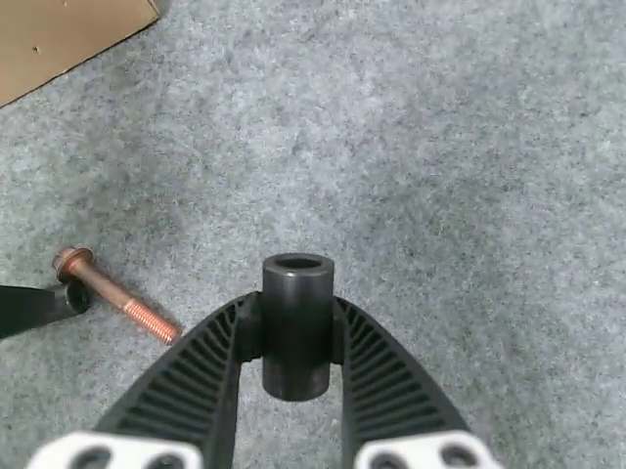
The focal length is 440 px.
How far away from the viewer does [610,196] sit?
0.215 metres

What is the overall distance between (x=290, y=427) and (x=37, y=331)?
0.472 feet

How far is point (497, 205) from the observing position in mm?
220

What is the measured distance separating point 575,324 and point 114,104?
27.2 centimetres

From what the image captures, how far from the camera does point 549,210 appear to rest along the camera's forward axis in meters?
0.217

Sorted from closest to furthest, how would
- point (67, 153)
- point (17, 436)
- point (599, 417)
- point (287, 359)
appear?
1. point (287, 359)
2. point (599, 417)
3. point (17, 436)
4. point (67, 153)

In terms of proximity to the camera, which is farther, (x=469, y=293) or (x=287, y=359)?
(x=469, y=293)

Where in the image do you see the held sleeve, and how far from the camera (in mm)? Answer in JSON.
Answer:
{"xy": [298, 283], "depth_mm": 114}

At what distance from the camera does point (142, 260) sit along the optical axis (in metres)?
0.236

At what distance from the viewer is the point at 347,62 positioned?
247 mm

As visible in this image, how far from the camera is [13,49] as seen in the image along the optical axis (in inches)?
9.26

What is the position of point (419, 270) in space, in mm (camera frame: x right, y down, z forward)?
(48, 17, 218)

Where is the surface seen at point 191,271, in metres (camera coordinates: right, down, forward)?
(-0.069, 0.019, 0.232)

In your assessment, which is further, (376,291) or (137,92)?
(137,92)

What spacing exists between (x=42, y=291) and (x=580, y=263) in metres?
0.254

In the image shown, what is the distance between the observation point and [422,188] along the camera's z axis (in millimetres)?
226

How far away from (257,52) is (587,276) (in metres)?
0.210

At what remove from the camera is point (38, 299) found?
0.662 ft
